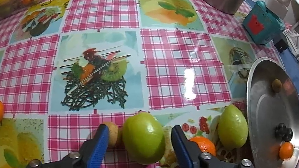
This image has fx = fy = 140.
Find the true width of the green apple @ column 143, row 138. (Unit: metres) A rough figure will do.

Around 0.04 metres.

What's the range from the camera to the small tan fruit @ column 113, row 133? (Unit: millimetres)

Around 127 millimetres.

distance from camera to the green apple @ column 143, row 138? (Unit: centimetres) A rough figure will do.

Around 12 centimetres.

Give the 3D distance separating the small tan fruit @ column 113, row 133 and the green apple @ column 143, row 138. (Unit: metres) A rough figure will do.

Around 0.03 metres.

